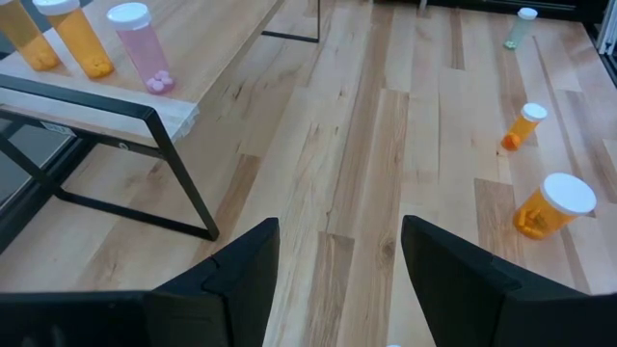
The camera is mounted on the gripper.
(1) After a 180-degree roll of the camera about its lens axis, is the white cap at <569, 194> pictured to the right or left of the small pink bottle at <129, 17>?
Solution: left
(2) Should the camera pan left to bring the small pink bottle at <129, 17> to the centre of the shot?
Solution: yes
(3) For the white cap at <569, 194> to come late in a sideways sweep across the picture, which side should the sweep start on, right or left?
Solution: left
